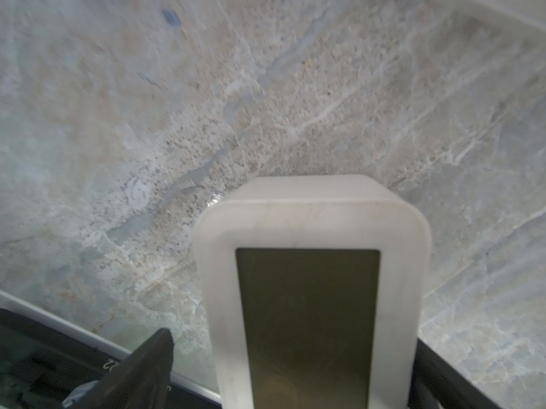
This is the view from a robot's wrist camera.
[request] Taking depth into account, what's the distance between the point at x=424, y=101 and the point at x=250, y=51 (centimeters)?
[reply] 7.5 cm
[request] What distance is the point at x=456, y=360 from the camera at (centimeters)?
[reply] 12.5 cm
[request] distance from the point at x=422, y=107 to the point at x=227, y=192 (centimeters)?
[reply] 9.4 cm
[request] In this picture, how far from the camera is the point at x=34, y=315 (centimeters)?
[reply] 15.2 cm
